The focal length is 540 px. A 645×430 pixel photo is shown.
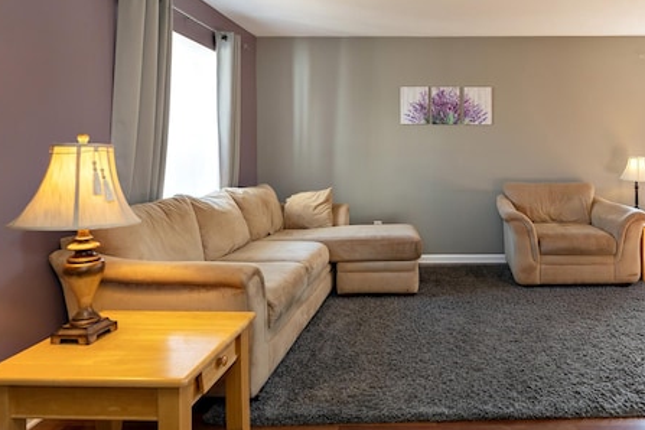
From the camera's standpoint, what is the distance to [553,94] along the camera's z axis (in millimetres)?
5514

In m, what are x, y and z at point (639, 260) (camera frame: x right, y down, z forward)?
(2.75, 0.39, 4.56)

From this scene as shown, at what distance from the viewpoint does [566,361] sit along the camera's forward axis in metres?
2.90

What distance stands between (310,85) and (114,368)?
445 cm

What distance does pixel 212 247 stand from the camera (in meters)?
3.59

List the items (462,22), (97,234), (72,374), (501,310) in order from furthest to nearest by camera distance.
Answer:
(462,22), (501,310), (97,234), (72,374)

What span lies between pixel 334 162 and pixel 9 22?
3720mm

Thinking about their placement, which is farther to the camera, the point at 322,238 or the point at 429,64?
the point at 429,64

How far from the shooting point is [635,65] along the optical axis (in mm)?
5434

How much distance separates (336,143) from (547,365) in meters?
3.43

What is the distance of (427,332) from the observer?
345 centimetres

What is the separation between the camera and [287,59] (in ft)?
18.7

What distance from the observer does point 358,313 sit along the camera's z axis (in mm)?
3911

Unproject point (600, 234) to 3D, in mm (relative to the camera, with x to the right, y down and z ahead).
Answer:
(2372, 166, 4489)

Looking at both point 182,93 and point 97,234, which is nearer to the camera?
point 97,234

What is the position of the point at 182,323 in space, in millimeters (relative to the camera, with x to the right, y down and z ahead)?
(-528, 413, 2085)

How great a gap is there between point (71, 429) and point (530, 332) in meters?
2.61

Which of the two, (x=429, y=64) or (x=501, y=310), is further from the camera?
(x=429, y=64)

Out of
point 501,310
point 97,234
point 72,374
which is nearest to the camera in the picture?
point 72,374

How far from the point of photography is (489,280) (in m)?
4.87

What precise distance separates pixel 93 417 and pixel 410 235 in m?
3.06

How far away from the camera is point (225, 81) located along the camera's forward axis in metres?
4.75

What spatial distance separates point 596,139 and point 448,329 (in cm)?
326
